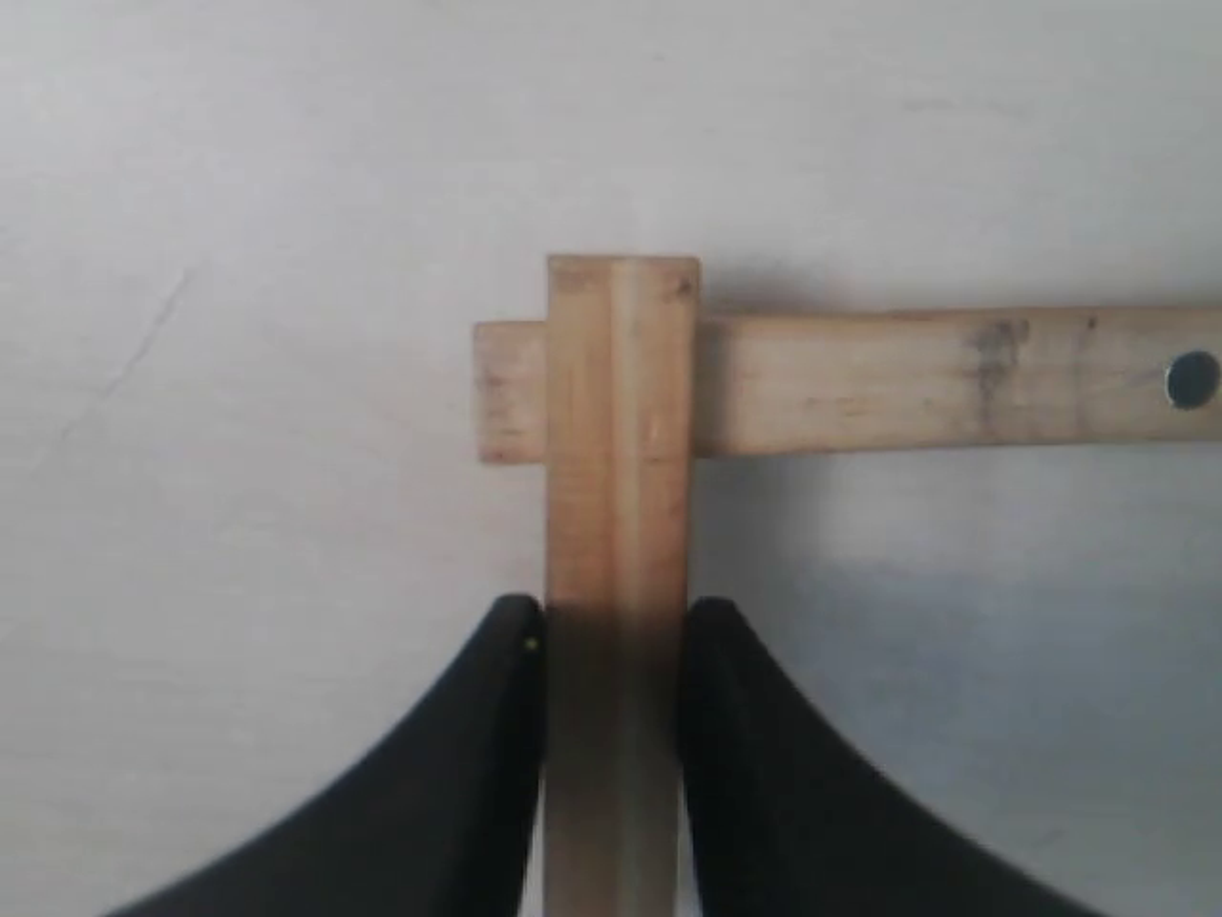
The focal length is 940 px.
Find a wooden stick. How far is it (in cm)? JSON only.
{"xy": [621, 314], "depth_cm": 10.4}
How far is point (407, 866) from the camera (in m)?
0.062
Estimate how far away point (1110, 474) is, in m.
0.141
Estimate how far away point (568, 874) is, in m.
0.062
